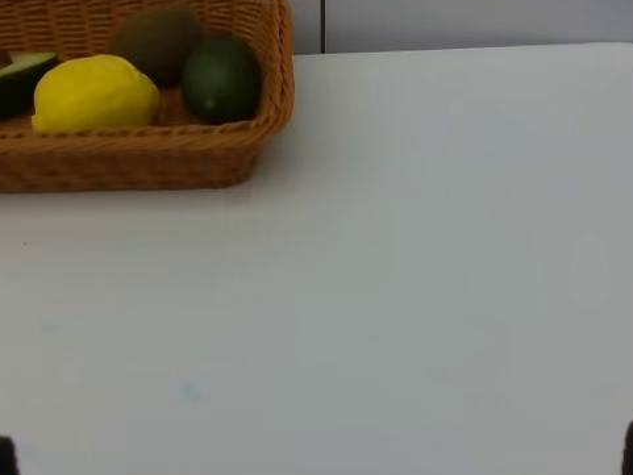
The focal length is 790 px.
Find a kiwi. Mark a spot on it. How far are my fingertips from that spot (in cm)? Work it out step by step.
Where the fingertips would meet: at (322, 470), depth ≈ 12.0 cm
Kiwi: at (158, 37), depth ≈ 60.4 cm
Forward = object depth - fingertip depth = 60.4 - 12.0 = 48.4 cm
Right of the fingertips ≈ -10.5 cm
Down from the fingertips ≈ -20.5 cm
Distance = √(forward² + right² + down²) = √(48.4² + (-10.5)² + (-20.5)²) = 53.6 cm
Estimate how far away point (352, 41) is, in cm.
72.2
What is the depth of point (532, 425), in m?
0.425
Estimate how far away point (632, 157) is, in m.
0.577
